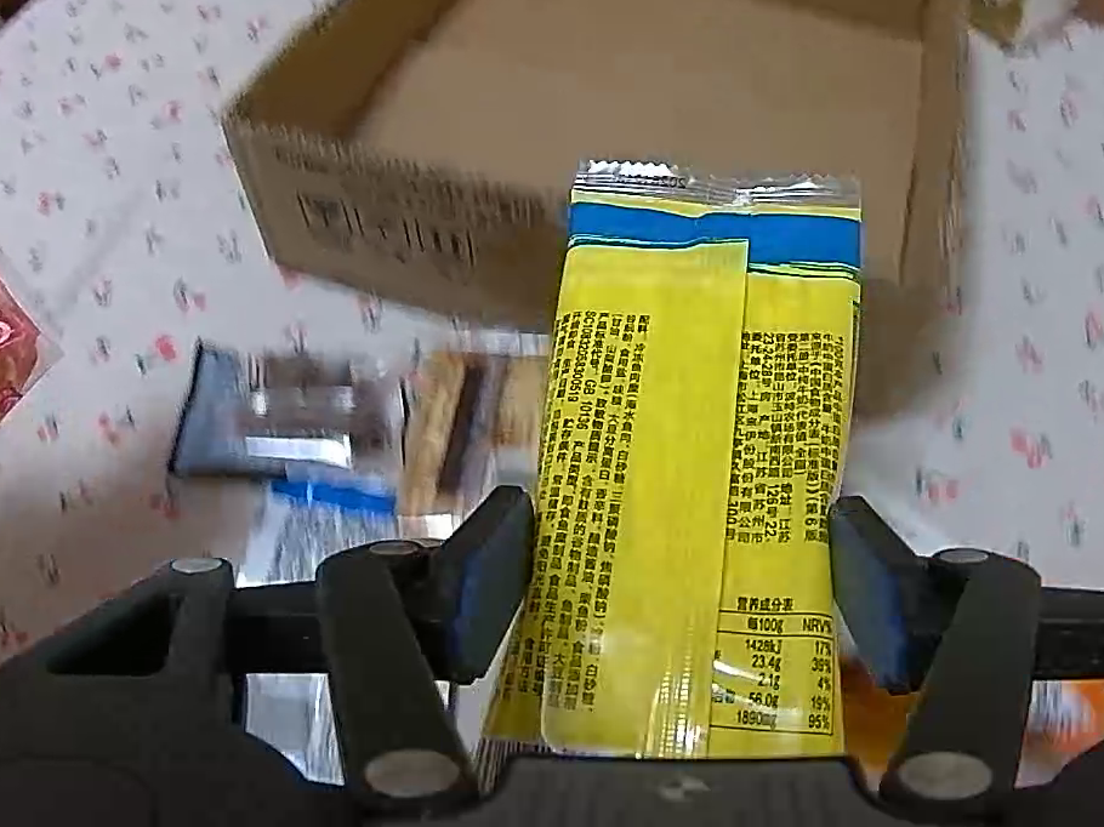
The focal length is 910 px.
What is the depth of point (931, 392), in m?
0.337
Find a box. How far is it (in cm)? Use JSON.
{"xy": [722, 21], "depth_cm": 45.5}
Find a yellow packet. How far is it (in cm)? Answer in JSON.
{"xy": [775, 672], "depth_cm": 13.1}
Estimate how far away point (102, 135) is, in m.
0.383
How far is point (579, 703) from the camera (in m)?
0.128
